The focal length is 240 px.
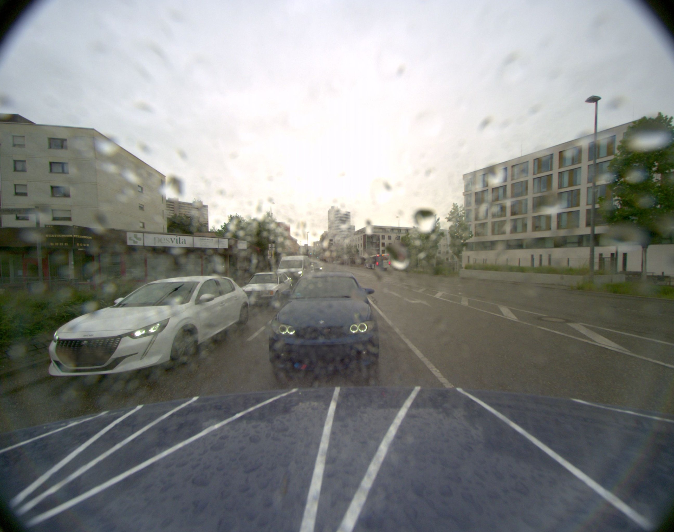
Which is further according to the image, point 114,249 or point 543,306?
point 114,249

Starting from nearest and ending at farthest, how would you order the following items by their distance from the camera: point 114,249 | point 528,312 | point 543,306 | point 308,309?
point 308,309
point 528,312
point 543,306
point 114,249

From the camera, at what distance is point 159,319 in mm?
3902

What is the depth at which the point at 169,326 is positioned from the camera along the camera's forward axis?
3790mm

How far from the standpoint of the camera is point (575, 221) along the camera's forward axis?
4034 centimetres

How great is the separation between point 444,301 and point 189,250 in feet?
61.6

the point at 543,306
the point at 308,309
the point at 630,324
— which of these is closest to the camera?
the point at 308,309

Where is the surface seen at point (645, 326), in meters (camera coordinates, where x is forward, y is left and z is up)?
(5.93, -7.71, -1.45)

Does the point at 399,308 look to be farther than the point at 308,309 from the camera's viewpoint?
Yes

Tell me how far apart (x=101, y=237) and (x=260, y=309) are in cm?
1240

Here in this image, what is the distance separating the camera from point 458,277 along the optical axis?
73.5 ft

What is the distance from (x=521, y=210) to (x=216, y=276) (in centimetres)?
5026

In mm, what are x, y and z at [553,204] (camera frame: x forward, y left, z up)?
(38705, -35281, 10517)

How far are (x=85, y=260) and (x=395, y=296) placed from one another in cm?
2212

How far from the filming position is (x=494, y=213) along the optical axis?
4656 cm

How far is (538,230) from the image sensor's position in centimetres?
4060

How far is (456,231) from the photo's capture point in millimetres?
23400

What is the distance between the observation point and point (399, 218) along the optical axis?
43.6 meters

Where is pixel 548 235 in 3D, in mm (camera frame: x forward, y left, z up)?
(39420, -35035, 5489)

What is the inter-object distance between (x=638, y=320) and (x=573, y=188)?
43.7 metres

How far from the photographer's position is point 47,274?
1475 centimetres

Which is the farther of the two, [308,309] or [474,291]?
[474,291]

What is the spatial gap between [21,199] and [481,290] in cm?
4671
